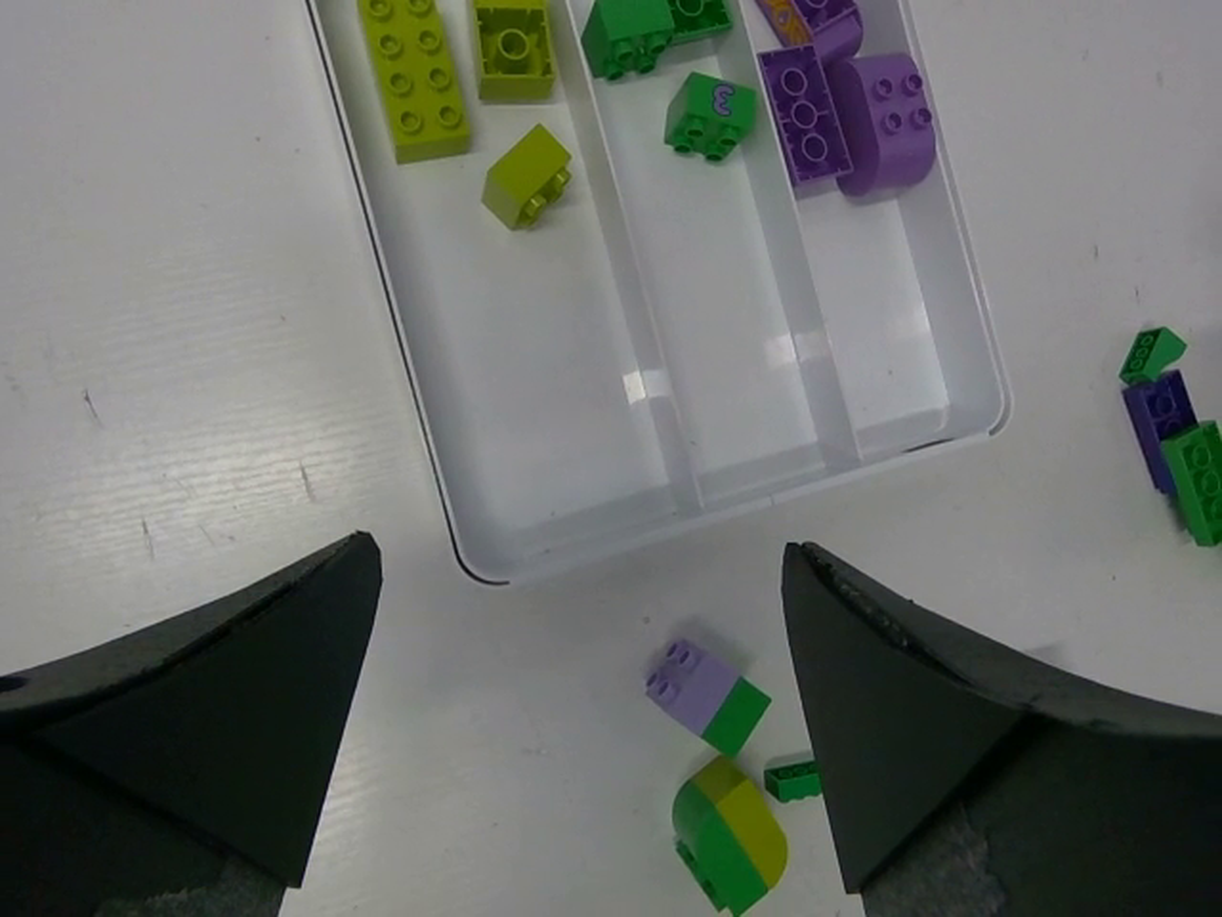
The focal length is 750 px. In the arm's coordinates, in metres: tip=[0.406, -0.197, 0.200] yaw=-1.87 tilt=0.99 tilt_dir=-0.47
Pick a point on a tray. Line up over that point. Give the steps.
Tray: pixel (726, 501)
Spot straight below the gripper: (493, 539)
Error right in the picture ≈ 0.104 m
Error up in the picture ≈ 0.018 m
Picture right, in the arm's axes = (cos(yaw), sin(yaw)) = (cos(-1.87), sin(-1.87)) = (-0.295, -0.956)
Picture up, in the arm's axes = (-sin(yaw), cos(yaw)) = (0.956, -0.295)
Move = error right × picture right + error up × picture up = 0.104 × (-0.295, -0.956) + 0.018 × (0.956, -0.295) = (-0.013, -0.105) m
Goal = tip + move = (0.406, -0.197) + (-0.013, -0.105) = (0.393, -0.302) m
Length of the move = √((-0.013)² + (-0.105)²) = 0.106 m
Already lined up (within 0.02 m)? 0.106 ≥ 0.02, so no
